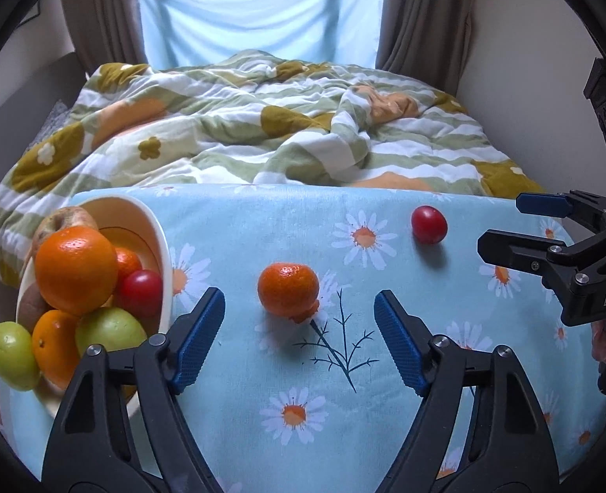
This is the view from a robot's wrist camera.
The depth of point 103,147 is 0.459 meters.
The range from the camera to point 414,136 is 0.602 meters.
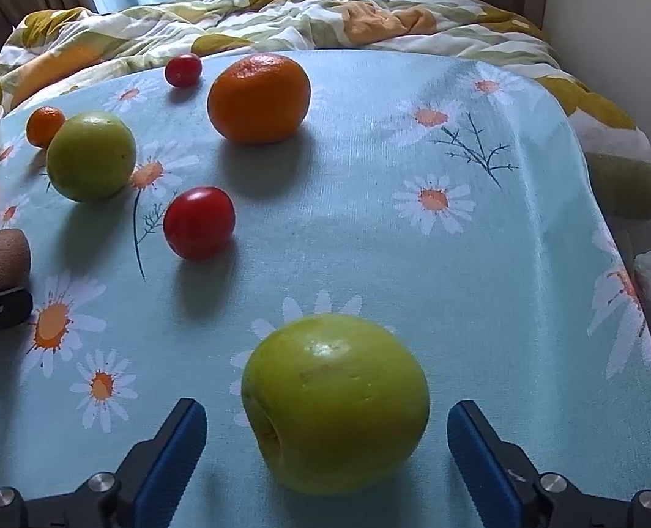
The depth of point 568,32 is 0.767 meters.
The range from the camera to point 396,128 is 0.214 meters.
